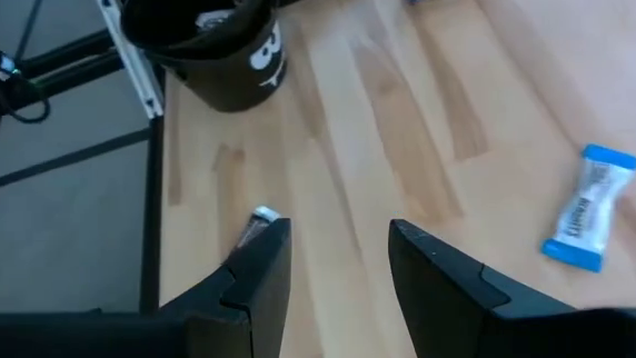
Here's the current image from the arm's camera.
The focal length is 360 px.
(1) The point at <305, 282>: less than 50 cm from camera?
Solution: yes
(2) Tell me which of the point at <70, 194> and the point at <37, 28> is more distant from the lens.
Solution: the point at <37, 28>
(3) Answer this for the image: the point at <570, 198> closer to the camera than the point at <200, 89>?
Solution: yes
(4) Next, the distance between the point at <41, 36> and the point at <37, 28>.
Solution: 13.9 cm
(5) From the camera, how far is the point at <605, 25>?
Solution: 33.1 cm
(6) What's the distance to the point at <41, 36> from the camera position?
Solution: 246.4 cm
